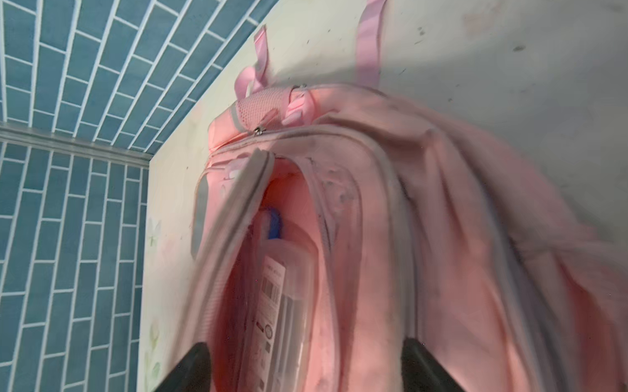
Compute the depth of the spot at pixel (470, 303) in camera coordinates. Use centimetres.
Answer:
Depth: 13 cm.
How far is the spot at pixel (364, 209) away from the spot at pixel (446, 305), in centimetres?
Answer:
Roughly 5 cm.
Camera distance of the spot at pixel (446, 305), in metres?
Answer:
Its depth is about 0.13 m.
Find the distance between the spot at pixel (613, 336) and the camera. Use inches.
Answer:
Close to 4 in.
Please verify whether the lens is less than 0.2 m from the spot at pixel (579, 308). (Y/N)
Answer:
Y
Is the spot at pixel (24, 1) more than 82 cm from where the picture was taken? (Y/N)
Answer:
N
